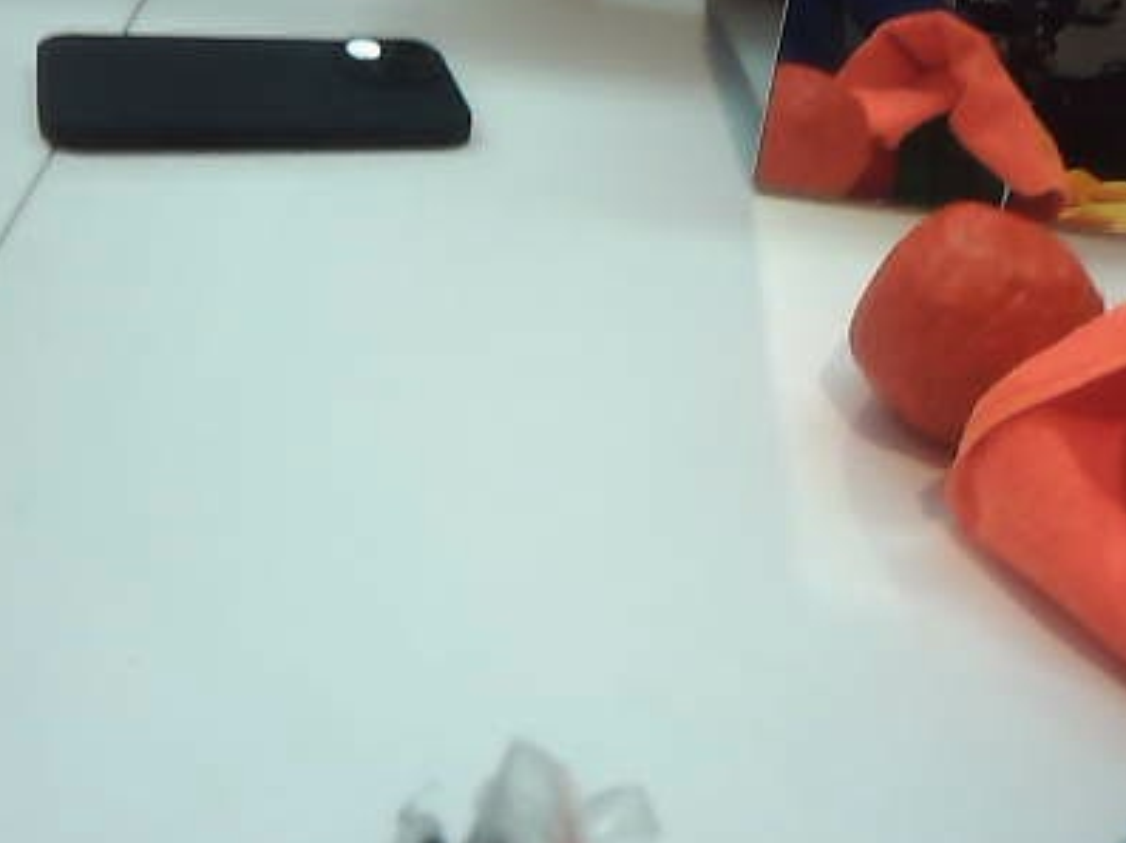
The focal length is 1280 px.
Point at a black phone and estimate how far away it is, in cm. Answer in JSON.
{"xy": [109, 92], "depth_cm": 48.9}
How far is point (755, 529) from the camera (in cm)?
36.7
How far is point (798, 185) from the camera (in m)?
0.528
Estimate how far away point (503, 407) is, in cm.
39.2
